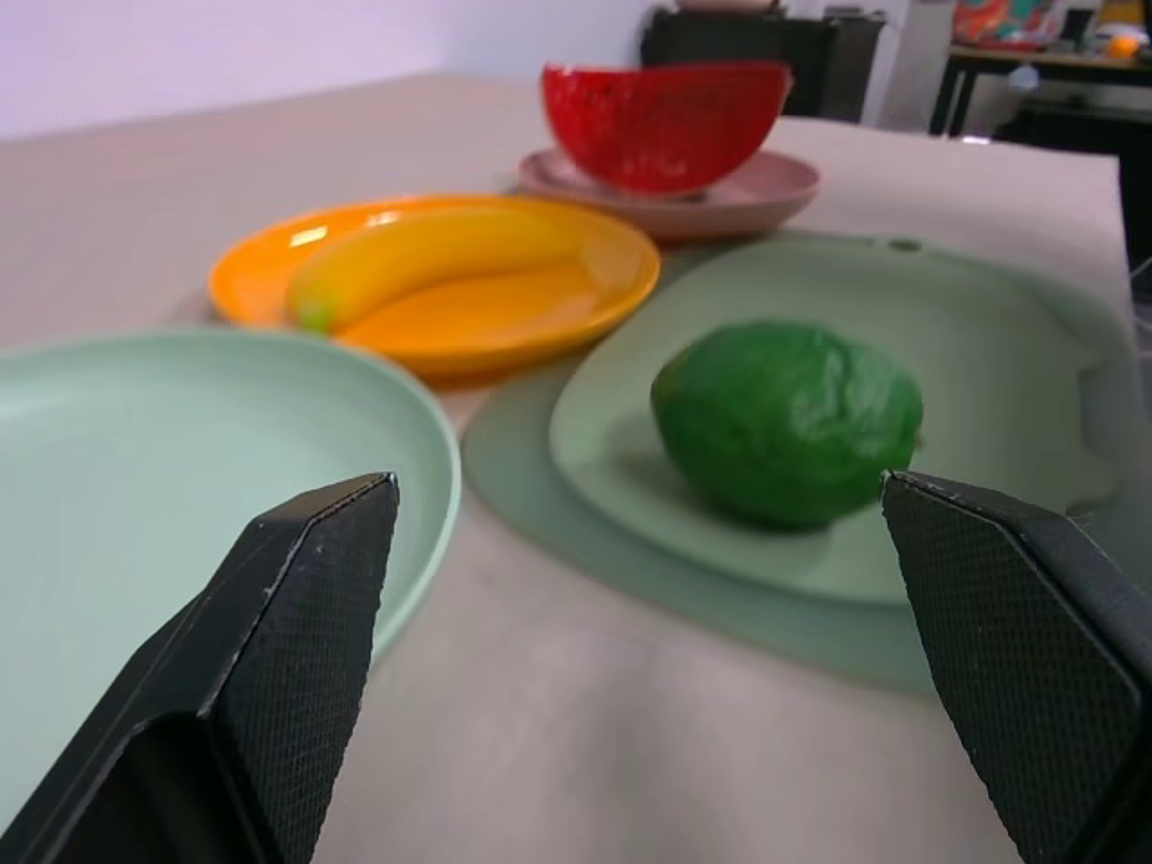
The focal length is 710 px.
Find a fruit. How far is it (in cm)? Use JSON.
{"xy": [785, 418], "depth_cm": 16.4}
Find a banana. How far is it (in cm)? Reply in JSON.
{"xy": [393, 260], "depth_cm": 33.5}
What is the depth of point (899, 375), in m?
0.173
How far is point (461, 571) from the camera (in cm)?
17.8
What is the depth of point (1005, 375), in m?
0.266
